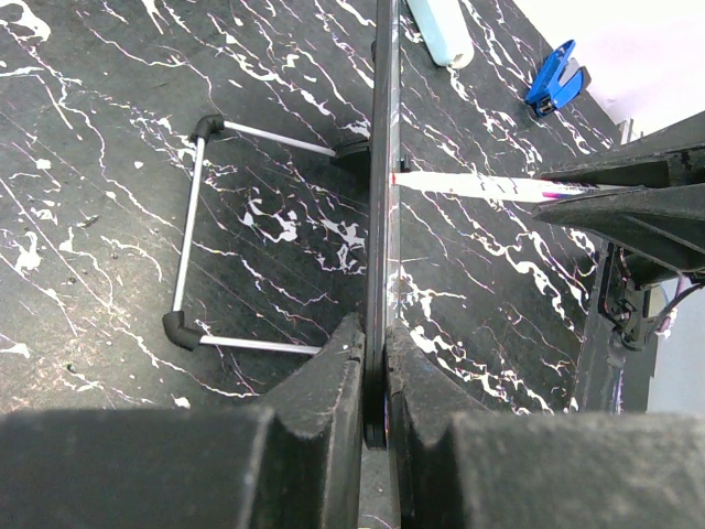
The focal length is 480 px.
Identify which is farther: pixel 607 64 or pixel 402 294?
pixel 607 64

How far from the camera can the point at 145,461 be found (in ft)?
0.103

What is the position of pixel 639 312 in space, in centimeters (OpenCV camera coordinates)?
(34.5, 5.7, 54.7)

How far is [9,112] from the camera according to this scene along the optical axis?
0.270 m

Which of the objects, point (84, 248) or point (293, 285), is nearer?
point (84, 248)

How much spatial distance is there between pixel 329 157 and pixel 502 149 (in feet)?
0.760

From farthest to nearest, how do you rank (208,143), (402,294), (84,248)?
(402,294)
(208,143)
(84,248)

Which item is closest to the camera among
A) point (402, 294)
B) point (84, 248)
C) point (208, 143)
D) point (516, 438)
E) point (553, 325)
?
point (516, 438)

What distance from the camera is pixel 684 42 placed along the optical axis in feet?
2.036

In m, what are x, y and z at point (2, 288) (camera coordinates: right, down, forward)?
(-0.173, 0.012, 0.243)

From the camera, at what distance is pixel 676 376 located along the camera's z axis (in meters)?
0.576

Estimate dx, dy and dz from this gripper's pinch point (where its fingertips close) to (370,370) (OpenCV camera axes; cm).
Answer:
(-0.2, 0.7, -3.0)

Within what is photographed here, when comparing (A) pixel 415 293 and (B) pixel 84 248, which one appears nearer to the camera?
(B) pixel 84 248

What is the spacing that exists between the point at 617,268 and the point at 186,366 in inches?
19.63

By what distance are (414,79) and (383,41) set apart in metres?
0.332

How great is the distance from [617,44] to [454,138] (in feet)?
1.252

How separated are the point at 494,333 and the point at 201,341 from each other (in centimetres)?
25.6

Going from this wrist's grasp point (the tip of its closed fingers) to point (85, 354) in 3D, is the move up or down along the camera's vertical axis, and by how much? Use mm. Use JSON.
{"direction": "down", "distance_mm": 27}

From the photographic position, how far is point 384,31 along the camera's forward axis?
16.2 cm

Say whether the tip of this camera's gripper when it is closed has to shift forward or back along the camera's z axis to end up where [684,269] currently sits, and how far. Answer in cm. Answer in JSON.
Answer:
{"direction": "forward", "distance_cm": 6.2}

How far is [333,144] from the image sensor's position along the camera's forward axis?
0.386 metres

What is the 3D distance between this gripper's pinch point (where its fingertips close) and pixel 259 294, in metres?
0.177

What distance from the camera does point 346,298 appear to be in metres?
0.348

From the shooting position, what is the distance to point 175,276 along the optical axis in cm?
28.9

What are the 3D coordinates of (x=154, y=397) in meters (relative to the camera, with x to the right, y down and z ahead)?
(-0.107, 0.072, 0.263)

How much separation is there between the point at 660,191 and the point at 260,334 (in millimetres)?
231

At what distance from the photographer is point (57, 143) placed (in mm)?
278
